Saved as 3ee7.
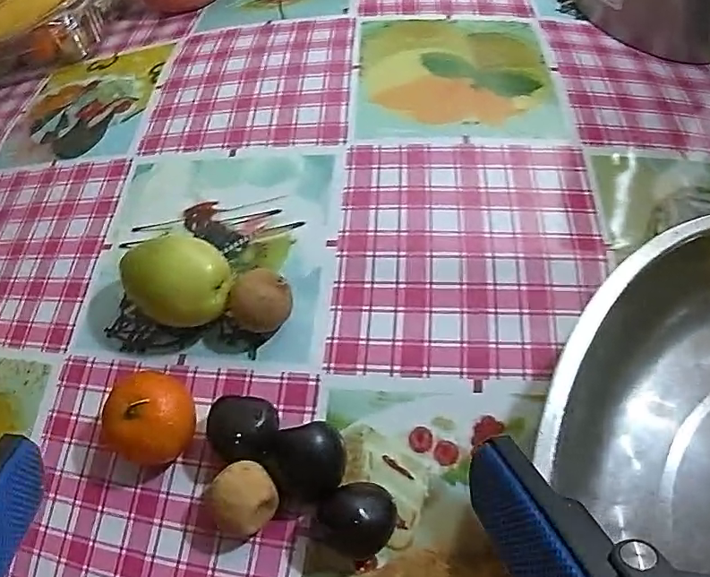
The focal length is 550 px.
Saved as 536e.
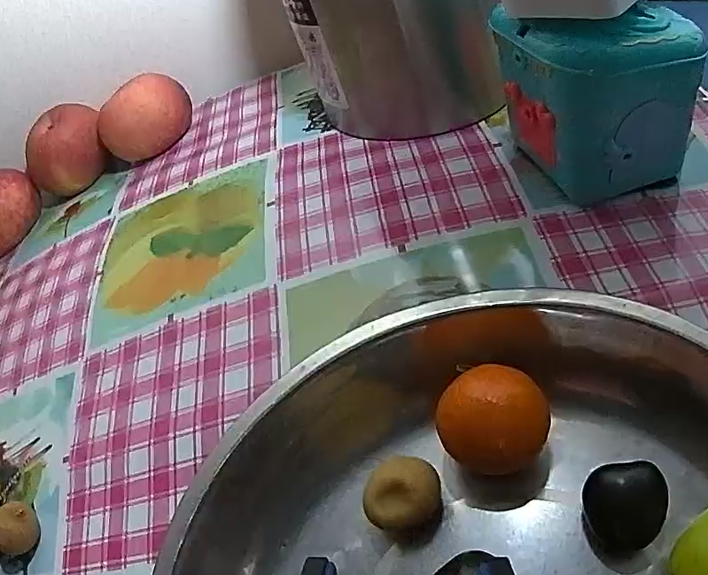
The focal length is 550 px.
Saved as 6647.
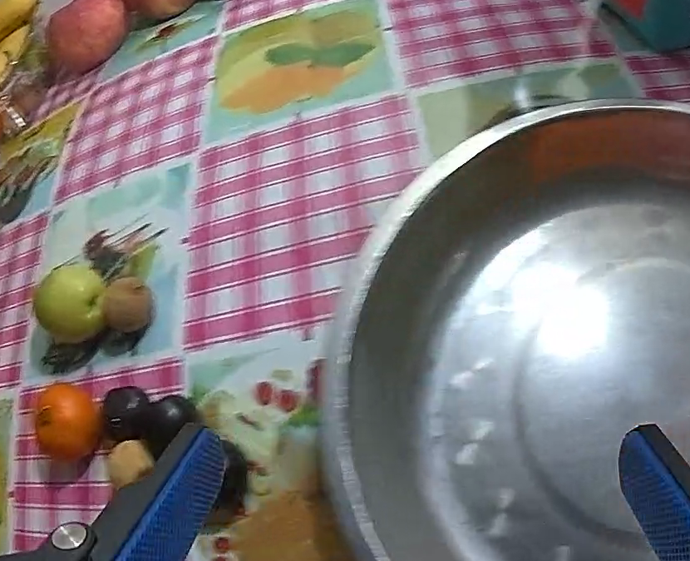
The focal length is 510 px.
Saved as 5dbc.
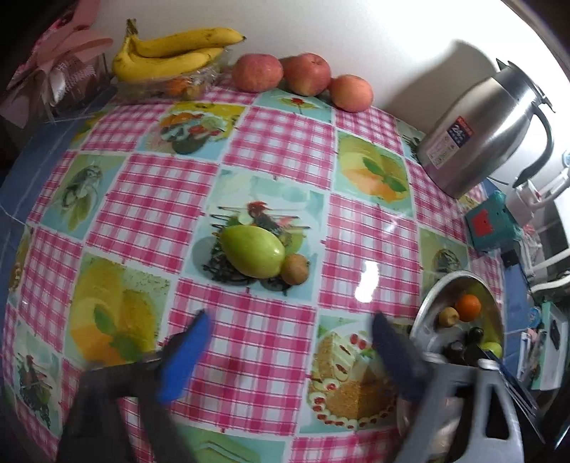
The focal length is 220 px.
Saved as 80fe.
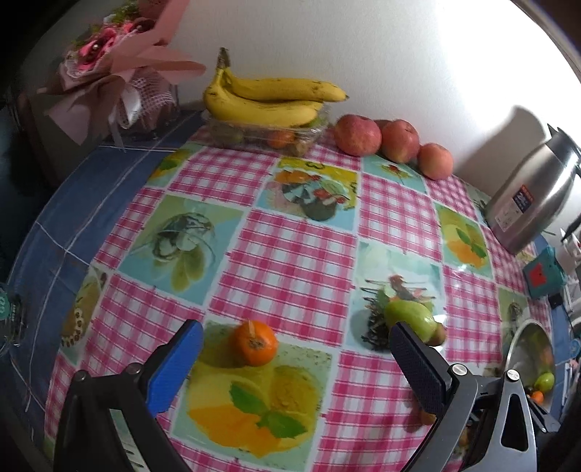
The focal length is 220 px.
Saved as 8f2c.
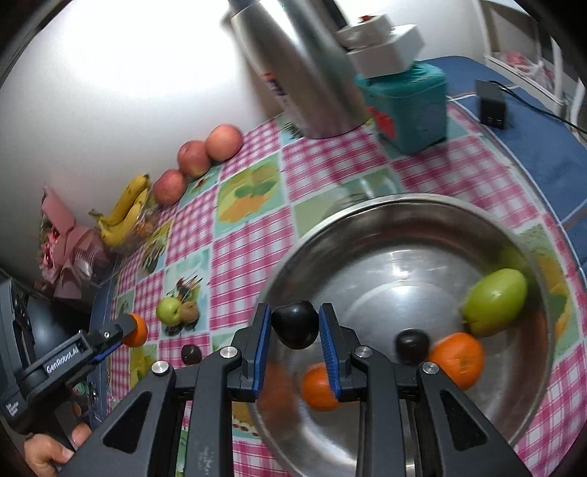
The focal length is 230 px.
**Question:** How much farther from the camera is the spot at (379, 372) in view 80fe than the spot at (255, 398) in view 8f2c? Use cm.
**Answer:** 10.6 cm.

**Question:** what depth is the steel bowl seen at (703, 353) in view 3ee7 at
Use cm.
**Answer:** 20.0 cm.

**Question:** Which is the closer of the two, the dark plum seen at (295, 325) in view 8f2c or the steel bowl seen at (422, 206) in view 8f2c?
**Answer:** The dark plum.

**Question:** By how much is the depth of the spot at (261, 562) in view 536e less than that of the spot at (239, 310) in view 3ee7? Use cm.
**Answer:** 4.4 cm.

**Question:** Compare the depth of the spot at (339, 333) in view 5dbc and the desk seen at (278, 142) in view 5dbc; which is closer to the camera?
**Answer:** The spot at (339, 333) in view 5dbc.

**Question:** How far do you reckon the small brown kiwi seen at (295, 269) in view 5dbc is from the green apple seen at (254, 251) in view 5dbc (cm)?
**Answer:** 3.6 cm.

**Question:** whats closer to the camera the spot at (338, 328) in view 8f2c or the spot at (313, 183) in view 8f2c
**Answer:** The spot at (338, 328) in view 8f2c.

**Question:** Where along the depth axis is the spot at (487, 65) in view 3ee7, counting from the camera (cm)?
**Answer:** 29.9 cm.

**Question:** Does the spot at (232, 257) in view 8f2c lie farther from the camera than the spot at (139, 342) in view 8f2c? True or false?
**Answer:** True.

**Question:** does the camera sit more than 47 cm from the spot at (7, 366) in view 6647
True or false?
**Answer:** False.

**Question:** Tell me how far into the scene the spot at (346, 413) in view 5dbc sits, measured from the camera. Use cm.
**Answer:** 15.7 cm.

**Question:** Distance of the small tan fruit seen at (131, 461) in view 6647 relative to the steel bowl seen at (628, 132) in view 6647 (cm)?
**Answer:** 24.7 cm.

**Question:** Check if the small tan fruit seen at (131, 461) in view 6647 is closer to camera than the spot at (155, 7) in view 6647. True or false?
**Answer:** True.

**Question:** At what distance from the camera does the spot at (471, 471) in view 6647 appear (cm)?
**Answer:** 16.6 cm.

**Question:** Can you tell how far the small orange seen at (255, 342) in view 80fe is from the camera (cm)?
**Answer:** 14.9 cm.

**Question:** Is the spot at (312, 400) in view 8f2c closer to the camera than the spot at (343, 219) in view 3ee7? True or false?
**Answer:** True.

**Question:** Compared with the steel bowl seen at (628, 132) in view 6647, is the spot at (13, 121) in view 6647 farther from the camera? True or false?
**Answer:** True.

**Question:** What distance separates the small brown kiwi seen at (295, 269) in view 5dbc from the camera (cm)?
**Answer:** 17.2 cm.

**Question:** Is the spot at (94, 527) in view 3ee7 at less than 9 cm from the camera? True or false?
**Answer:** False.

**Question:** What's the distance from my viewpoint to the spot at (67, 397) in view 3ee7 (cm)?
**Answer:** 22.2 cm.

